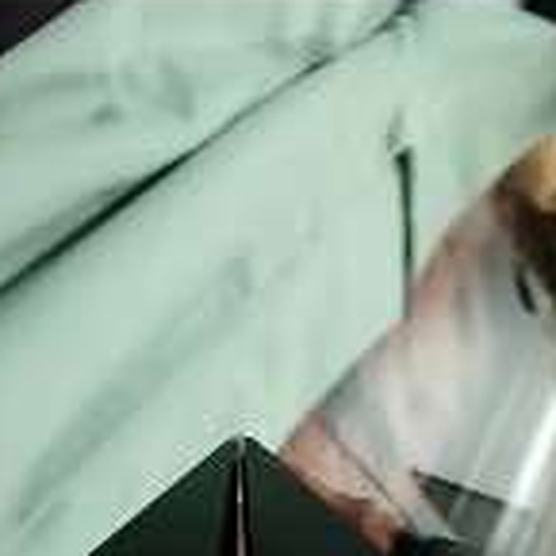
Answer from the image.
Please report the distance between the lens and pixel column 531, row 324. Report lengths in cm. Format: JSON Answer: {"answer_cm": 65.7}
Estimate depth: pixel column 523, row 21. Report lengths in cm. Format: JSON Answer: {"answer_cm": 49.6}
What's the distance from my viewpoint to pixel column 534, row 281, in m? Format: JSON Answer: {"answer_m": 0.656}
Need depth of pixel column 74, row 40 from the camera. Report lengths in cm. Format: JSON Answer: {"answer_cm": 25.9}
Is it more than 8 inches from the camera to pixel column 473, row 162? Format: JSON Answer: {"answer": true}
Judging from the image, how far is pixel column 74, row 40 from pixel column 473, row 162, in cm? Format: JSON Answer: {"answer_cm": 27.3}
